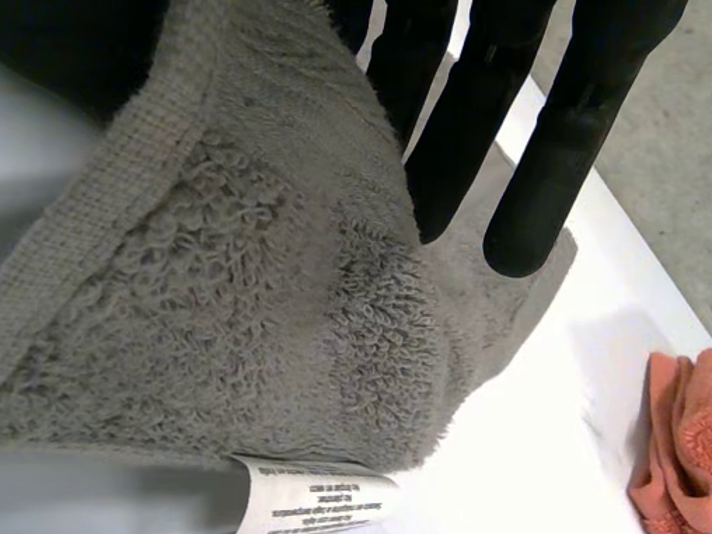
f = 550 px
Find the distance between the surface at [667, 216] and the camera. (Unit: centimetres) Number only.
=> 58.6
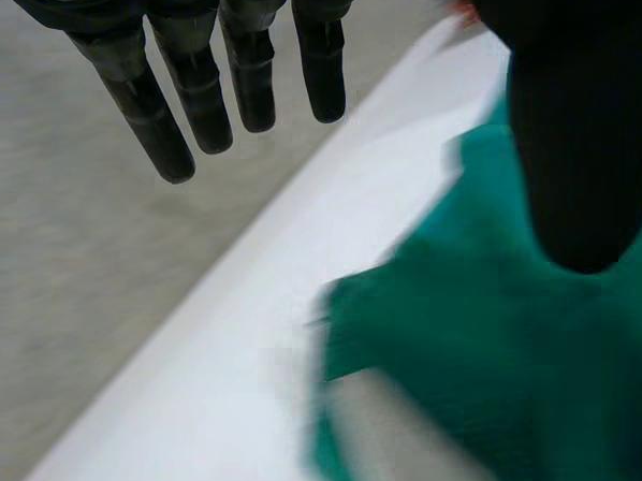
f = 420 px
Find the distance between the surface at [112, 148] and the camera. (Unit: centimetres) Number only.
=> 56.3
